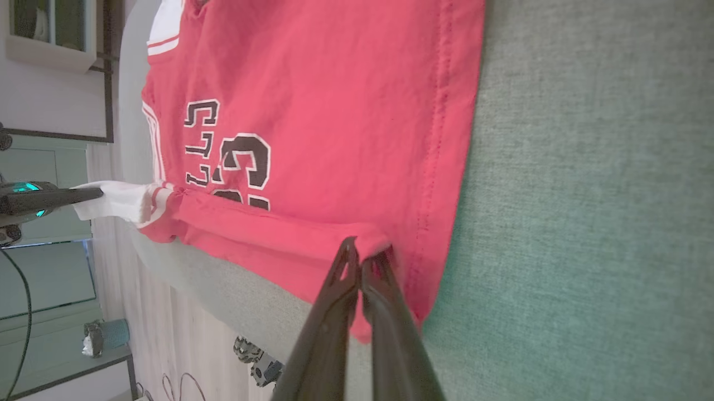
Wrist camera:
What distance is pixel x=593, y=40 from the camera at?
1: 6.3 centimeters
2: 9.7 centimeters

2

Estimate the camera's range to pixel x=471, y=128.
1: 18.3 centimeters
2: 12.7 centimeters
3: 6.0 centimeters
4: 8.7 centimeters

2

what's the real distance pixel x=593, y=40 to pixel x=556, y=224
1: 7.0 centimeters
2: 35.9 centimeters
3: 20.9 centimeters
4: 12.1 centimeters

1

